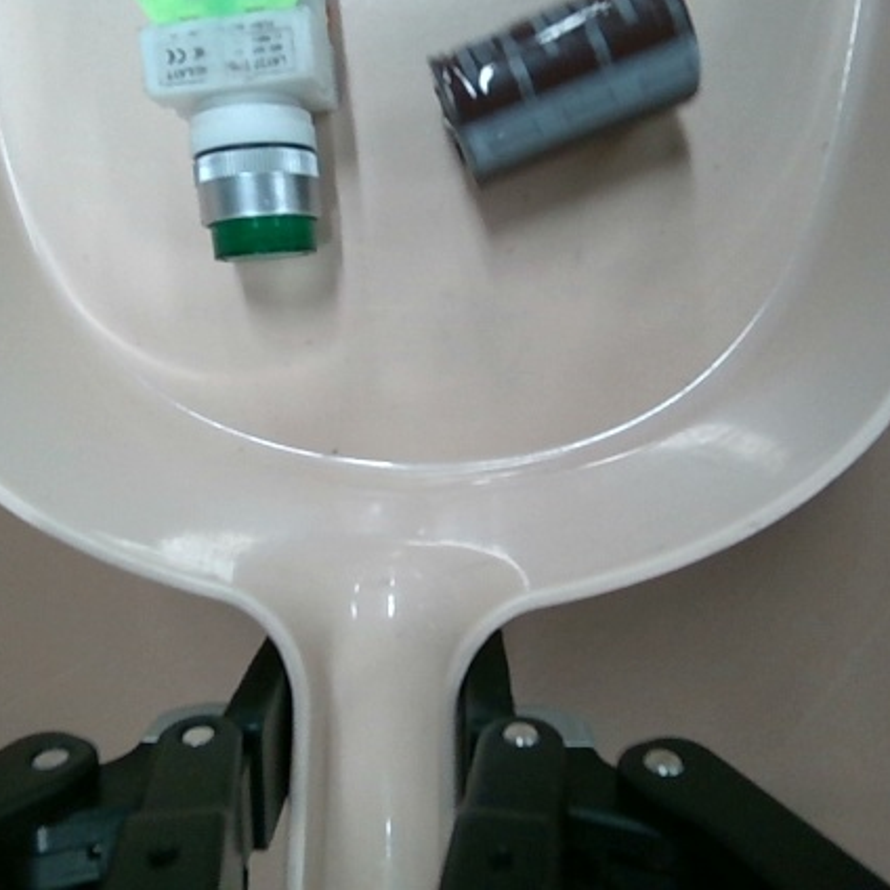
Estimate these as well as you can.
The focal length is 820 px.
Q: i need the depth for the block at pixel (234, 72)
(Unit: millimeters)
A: About 196mm
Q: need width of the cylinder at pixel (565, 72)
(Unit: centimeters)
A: About 3cm
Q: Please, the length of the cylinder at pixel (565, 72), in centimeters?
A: About 6cm
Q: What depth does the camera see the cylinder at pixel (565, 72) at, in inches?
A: About 8in
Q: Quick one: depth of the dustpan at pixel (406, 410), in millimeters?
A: About 224mm
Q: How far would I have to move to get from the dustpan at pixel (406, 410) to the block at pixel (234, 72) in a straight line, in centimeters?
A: About 10cm
